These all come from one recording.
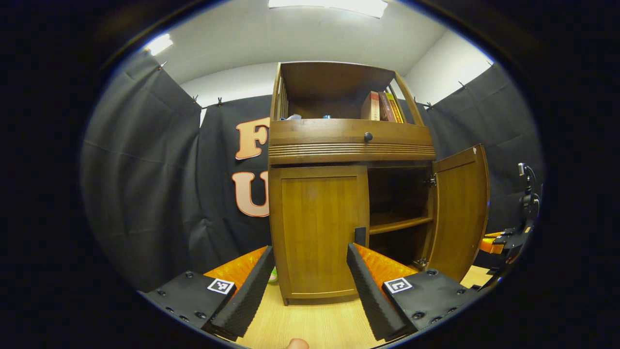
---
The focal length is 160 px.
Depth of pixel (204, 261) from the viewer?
67.3 cm.
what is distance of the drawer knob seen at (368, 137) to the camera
42.3 cm.
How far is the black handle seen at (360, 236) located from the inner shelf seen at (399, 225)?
18.1 cm.
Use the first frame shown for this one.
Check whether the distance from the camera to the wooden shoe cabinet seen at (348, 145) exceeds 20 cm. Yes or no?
Yes.
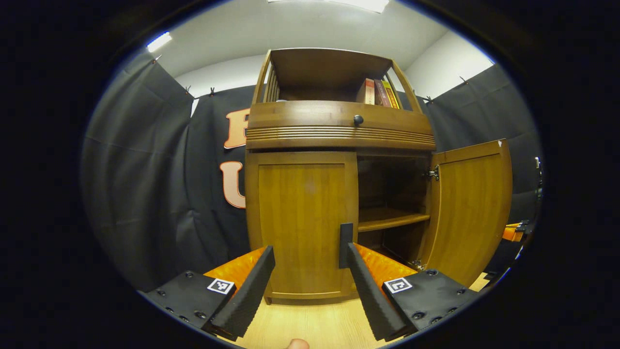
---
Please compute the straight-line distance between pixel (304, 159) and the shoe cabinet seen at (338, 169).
8.8 cm.
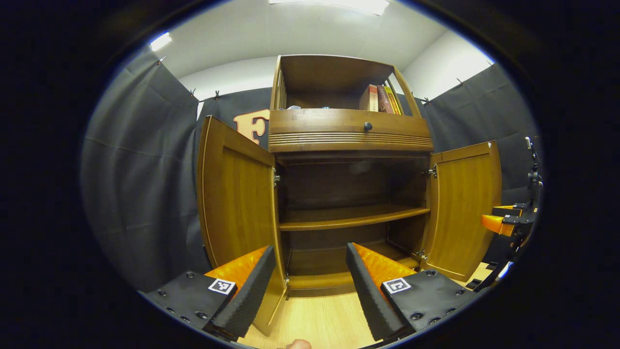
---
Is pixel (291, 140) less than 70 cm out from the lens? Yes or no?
Yes.
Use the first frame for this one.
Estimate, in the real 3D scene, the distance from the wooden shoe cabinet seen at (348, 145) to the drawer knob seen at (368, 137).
6.5 cm.
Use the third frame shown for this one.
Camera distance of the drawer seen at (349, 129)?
43.4 cm.
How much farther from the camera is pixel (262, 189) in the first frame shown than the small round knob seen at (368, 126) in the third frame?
52.2 cm.
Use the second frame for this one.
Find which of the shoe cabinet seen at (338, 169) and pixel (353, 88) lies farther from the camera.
Pixel (353, 88).
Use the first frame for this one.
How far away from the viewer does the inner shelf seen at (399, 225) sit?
43.5 cm.
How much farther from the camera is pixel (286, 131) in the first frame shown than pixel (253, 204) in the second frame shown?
7.9 cm.
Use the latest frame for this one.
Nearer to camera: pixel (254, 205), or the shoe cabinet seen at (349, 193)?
Pixel (254, 205).
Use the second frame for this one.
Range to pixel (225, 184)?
87.8 cm.
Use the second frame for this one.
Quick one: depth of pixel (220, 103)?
92.6 cm.
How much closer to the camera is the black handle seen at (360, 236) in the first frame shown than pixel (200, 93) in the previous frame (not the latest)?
58.8 cm.
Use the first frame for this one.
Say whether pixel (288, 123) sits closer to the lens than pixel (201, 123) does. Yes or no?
Yes.
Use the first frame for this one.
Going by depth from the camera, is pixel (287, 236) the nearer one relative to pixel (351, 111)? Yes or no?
Yes.
